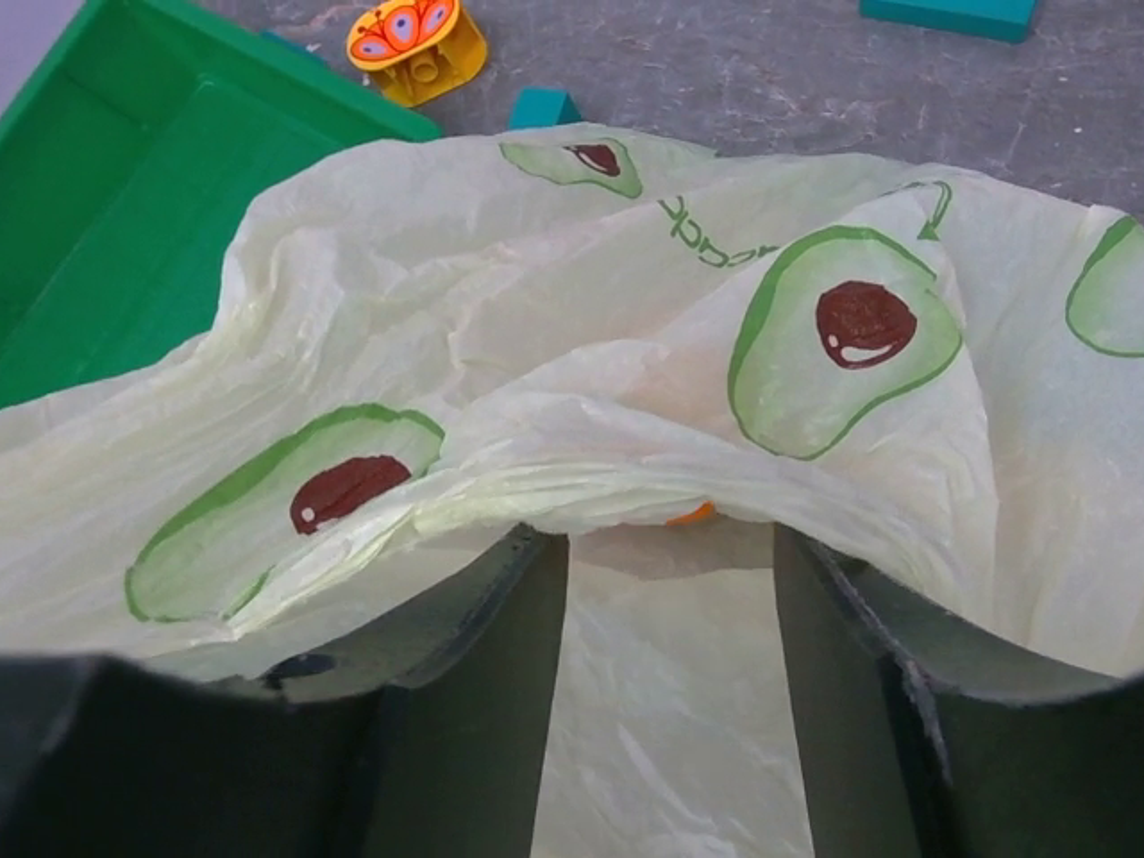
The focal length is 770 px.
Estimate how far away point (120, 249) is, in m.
0.43
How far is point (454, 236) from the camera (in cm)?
20.5
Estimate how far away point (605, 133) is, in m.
0.29
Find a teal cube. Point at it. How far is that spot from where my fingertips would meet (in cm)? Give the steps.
Where the fingertips would meet: pixel (671, 521), depth ~ 14.9 cm
Teal cube: pixel (546, 108), depth ~ 36.2 cm
Ahead = object depth - fingertip depth = 36.2 - 14.9 = 21.3 cm
Right of the fingertips ~ -6.1 cm
Down from the fingertips ~ -16.9 cm
Total distance = sqrt(ahead**2 + right**2 + down**2) = sqrt(21.3**2 + (-6.1)**2 + (-16.9)**2) = 27.9 cm
